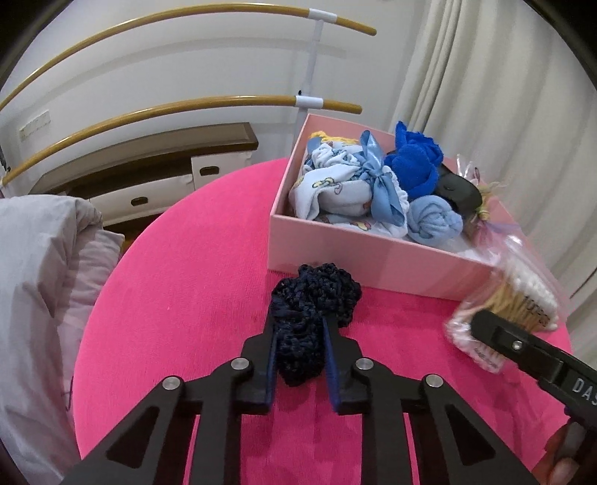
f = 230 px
The low cabinet @ 149,175 is how far from the camera? In inches, please.
=> 34.1
Please determine whether the pink round table @ 178,298 is closer to the camera than the spot at 325,357. Return a boolean.
=> false
Where in the image do you see a dark navy crocheted scrunchie, and how far from the camera (in inches)?
=> 316,287, 4.5 inches
Point to the pink box.
=> 373,261
